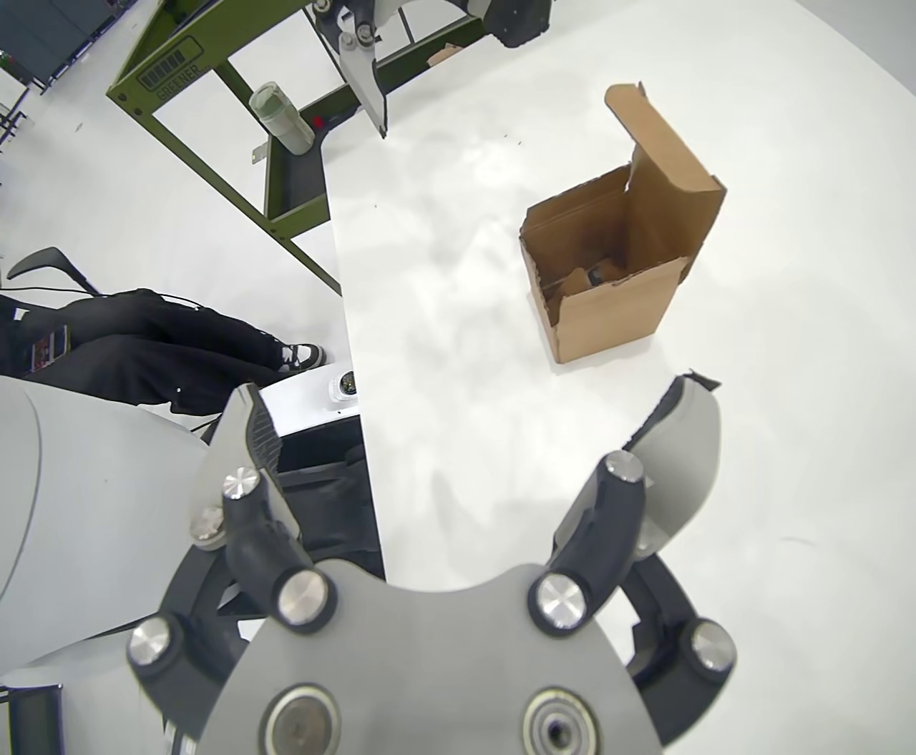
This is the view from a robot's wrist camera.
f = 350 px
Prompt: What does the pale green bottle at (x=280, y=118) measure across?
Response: Something like 8.2 cm.

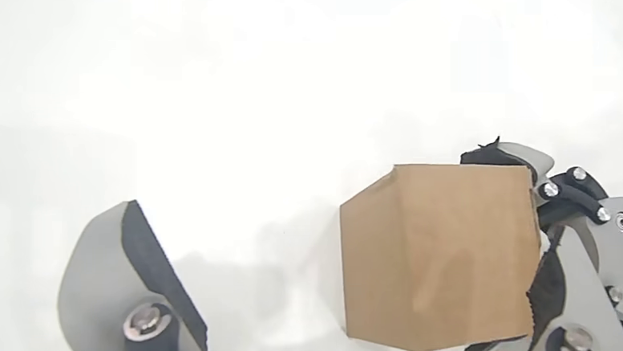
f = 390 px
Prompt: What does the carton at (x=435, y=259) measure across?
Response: Something like 10.8 cm.

